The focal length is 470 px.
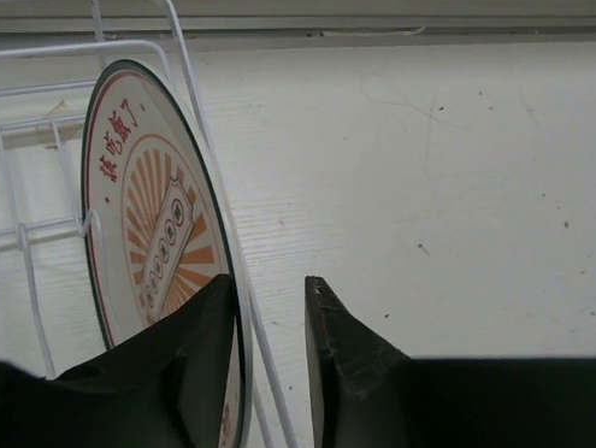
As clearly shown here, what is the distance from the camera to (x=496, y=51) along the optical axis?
0.429 meters

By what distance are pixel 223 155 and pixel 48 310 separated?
14.7 centimetres

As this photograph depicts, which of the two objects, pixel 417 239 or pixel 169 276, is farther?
pixel 417 239

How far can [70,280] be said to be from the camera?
280 millimetres

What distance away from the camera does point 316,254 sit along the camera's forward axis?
0.331m

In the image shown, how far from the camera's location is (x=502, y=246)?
37.9cm

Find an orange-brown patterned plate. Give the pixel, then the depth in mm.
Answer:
[145, 205], 215 mm

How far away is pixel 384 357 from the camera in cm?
8.3

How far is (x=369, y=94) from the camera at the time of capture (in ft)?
1.233

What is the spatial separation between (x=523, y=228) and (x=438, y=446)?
0.399m

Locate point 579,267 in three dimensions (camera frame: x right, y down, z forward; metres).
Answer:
(0.235, 0.037, 0.397)

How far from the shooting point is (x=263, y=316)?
12.17 inches

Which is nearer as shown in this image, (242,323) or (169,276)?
(242,323)

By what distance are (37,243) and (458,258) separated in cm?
29.2

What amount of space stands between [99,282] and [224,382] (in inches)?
7.00

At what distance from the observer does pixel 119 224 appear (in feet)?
0.797

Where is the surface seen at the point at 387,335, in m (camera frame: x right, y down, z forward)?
(0.062, 0.078, 0.332)

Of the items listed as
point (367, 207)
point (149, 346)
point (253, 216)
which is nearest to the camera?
point (149, 346)
